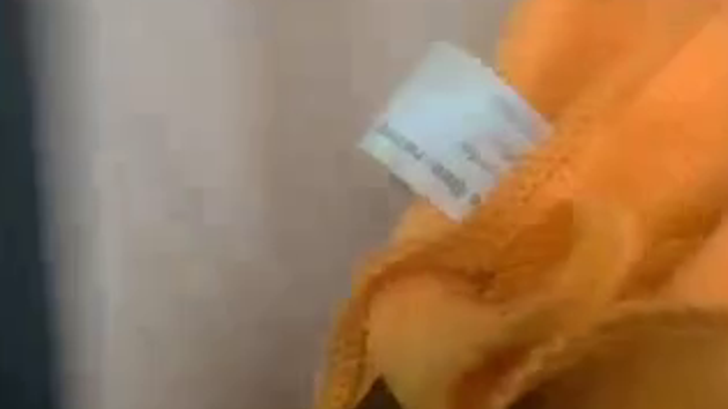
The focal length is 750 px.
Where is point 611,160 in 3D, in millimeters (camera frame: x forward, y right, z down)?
(121, 39, -7)

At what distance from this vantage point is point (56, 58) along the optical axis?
156 millimetres

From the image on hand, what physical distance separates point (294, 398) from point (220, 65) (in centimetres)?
6.8

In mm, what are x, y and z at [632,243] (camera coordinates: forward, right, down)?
(114, 41, 6)

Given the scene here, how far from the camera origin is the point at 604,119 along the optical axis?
0.404 ft

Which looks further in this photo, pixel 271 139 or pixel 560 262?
pixel 271 139

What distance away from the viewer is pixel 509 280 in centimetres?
11.6

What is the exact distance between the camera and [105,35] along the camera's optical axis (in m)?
0.16

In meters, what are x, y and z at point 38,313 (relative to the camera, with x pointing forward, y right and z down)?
(0.145, -0.064, 0.021)

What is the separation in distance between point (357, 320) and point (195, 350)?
0.05 meters

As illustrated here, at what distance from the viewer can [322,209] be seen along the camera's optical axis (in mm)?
145

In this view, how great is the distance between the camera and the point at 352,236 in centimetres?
14.4

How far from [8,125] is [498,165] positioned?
0.10 meters

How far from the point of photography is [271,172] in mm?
148

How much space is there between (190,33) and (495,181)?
74mm

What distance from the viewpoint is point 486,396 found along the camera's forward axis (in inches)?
3.64

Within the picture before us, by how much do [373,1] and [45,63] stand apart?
6.9cm

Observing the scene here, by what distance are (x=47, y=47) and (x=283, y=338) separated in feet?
0.26

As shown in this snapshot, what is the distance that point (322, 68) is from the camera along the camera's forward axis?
0.15 m

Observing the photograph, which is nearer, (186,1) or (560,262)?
(560,262)
